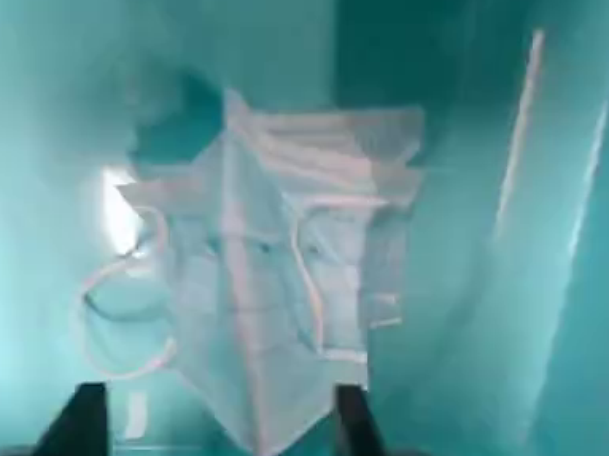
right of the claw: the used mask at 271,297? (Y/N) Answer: Y
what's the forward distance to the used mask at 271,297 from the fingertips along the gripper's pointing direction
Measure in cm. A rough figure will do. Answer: Around 6 cm to go.
